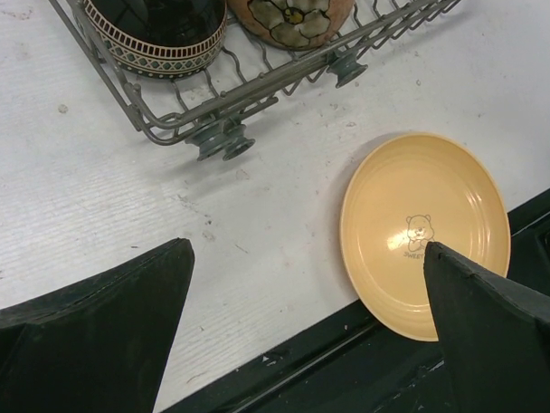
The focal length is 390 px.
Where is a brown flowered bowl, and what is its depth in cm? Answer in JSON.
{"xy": [292, 12], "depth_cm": 32.1}
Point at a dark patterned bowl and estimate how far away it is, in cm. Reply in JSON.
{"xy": [158, 19], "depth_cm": 26.4}
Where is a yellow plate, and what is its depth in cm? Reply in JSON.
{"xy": [422, 197], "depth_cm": 40.5}
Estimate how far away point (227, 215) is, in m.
0.331
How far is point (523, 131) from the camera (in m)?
0.484
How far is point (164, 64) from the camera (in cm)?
28.6
